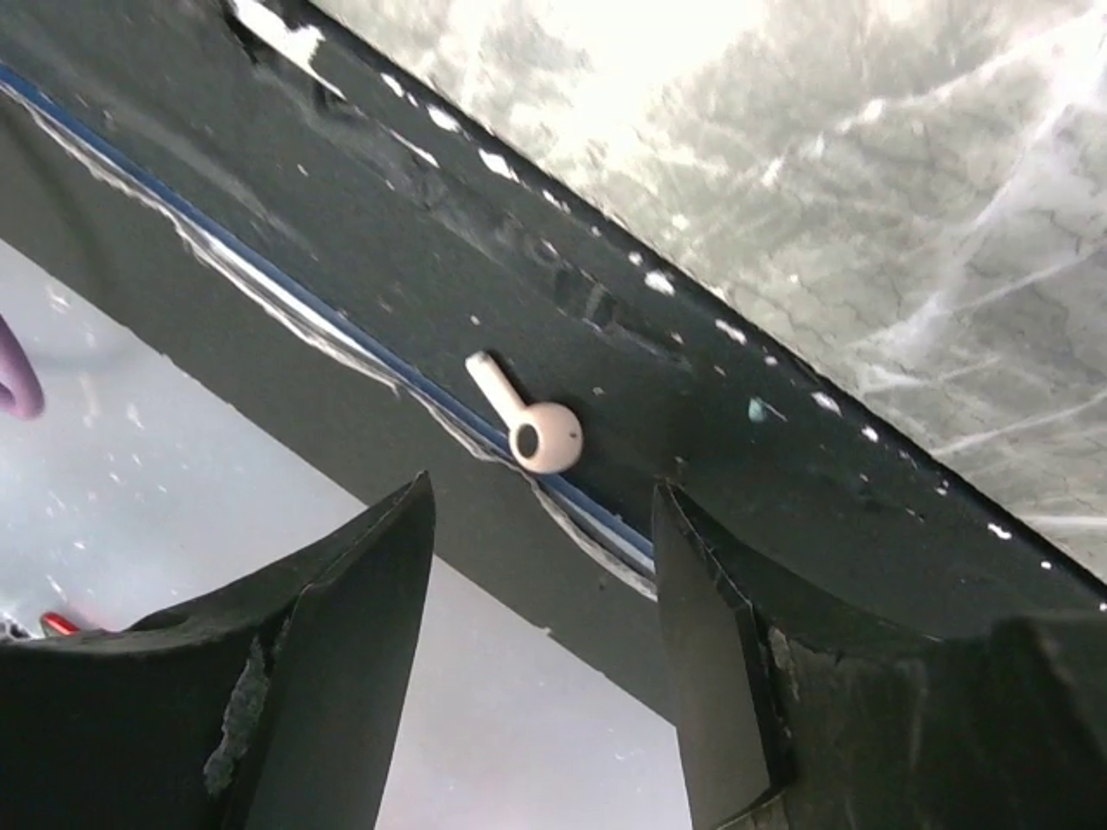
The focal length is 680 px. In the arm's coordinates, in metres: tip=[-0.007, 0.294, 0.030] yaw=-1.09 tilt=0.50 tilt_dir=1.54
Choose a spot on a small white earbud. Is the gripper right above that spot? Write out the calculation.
Small white earbud: pixel (543, 431)
Where the gripper would land: (558, 473)
Offset right in the picture ~ -0.003 m
Offset up in the picture ~ 0.011 m
Picture right, in the arm's axes = (cos(yaw), sin(yaw)) = (cos(-1.09), sin(-1.09)) = (0.462, -0.887)
Picture up, in the arm's axes = (-sin(yaw), cos(yaw)) = (0.887, 0.462)
Move = offset right * picture right + offset up * picture up = -0.003 * (0.462, -0.887) + 0.011 * (0.887, 0.462) = (0.008, 0.008) m
Goal = tip + move = (-0.007, 0.294) + (0.008, 0.008) = (0.001, 0.302) m
Distance to move = sqrt(0.008**2 + 0.008**2) = 0.011 m
Lined up (within 0.02 m)? 0.011 < 0.02, so yes
